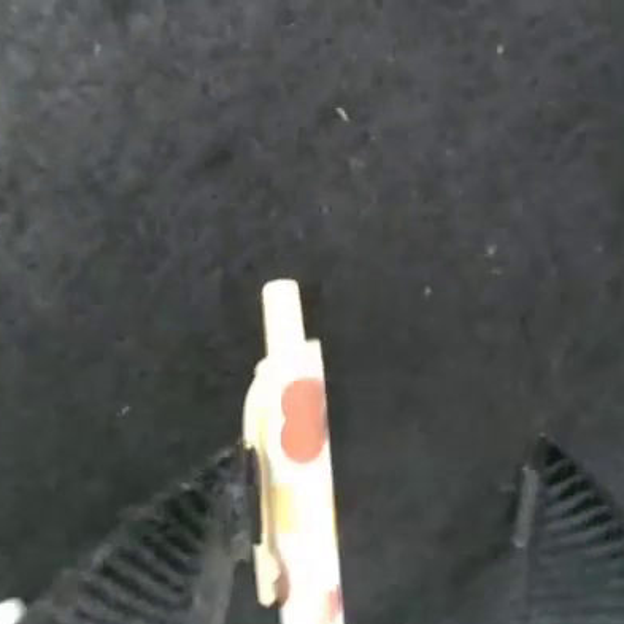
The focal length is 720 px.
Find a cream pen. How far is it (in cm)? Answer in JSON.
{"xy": [302, 526], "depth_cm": 11.8}
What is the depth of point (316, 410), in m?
0.118
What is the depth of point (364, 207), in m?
0.119
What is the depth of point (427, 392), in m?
0.128
